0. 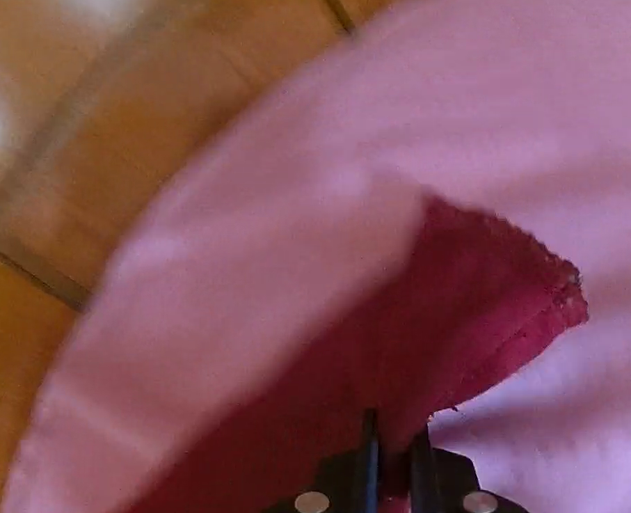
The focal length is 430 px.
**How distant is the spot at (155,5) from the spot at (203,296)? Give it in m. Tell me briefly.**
0.264 m or so.

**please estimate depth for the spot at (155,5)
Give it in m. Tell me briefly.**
Roughly 0.312 m.

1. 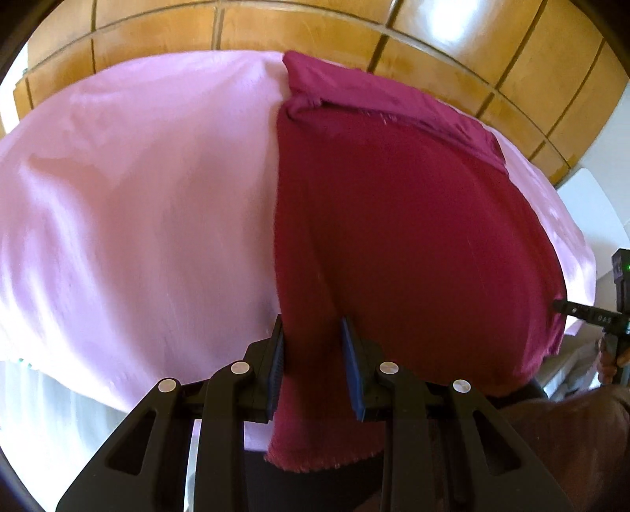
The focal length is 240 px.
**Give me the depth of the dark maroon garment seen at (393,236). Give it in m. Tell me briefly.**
Maybe 0.166 m.

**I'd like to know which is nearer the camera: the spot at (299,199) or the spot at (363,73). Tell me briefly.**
The spot at (299,199) sits closer.

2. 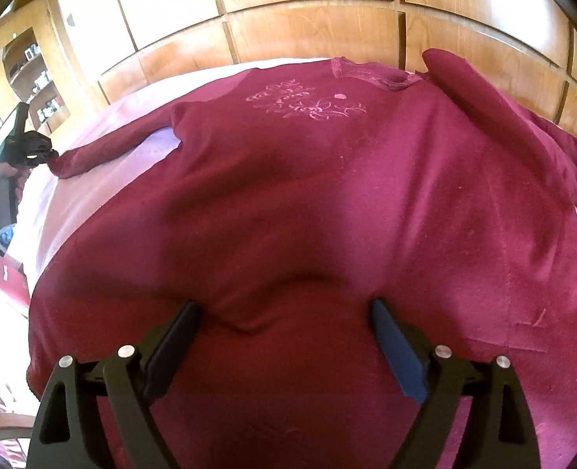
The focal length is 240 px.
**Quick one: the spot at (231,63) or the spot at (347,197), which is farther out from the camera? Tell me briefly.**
The spot at (231,63).

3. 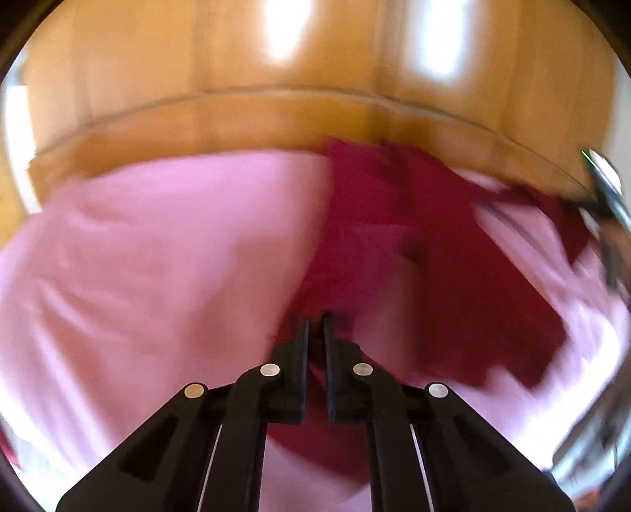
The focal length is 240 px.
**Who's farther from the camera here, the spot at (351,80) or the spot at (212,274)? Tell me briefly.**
Looks like the spot at (351,80).

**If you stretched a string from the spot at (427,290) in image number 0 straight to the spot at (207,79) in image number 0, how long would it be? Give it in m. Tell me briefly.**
Estimated: 0.315 m.

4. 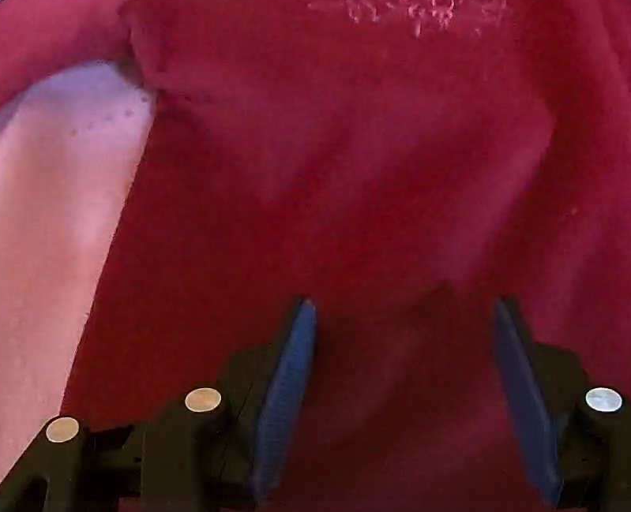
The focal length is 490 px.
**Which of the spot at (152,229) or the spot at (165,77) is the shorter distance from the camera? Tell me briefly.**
The spot at (152,229), by the look of it.

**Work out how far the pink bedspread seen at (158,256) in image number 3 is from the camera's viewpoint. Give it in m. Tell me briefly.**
Around 0.254 m.

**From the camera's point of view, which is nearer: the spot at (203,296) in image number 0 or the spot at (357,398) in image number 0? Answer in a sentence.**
The spot at (357,398) in image number 0 is closer to the camera.

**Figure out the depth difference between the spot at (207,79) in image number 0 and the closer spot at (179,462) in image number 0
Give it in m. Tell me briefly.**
It's 0.179 m farther away.

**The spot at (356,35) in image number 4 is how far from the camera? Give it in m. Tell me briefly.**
Roughly 0.207 m from the viewpoint.

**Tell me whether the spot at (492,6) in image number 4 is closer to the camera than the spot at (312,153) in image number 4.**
no

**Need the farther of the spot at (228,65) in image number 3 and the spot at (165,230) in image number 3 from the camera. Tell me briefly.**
Probably the spot at (228,65) in image number 3.

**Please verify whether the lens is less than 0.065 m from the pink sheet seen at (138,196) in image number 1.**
no

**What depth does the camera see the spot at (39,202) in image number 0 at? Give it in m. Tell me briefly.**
Estimated at 0.332 m.

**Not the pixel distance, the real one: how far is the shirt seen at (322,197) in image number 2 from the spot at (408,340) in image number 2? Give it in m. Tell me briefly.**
The distance is about 0.074 m.

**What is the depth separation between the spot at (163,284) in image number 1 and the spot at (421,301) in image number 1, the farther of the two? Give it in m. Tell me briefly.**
0.024 m more distance.

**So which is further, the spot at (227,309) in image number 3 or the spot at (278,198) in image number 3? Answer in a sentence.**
The spot at (278,198) in image number 3 is the farther one.

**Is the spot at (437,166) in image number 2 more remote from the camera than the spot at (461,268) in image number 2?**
yes

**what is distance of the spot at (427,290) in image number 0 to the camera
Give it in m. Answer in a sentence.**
The camera is 0.158 m from the spot at (427,290) in image number 0.

